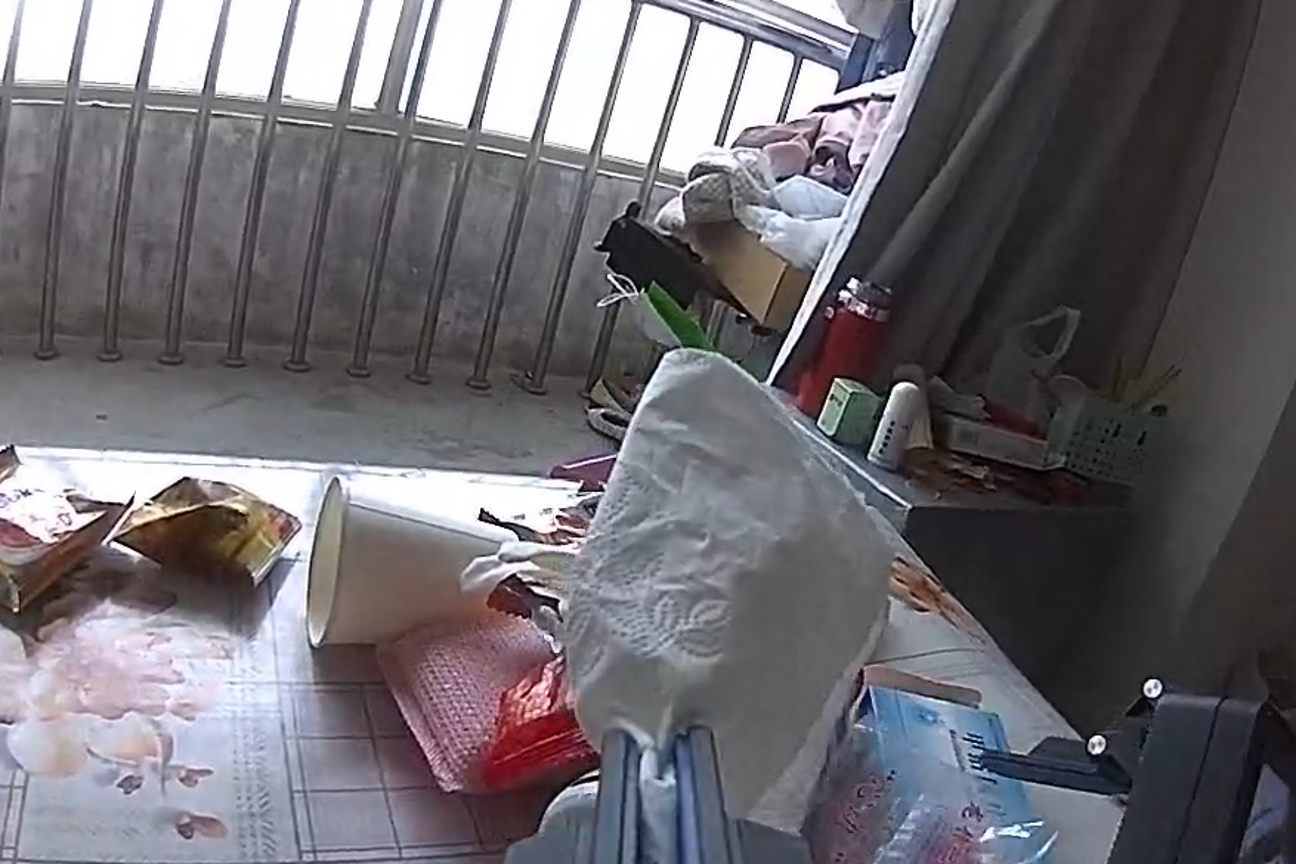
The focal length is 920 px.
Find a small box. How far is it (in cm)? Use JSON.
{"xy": [767, 287], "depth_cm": 151.2}
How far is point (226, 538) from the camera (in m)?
0.382
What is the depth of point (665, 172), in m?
2.135
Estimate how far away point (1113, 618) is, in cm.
145.3
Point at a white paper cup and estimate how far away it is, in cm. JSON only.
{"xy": [389, 560], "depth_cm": 35.4}
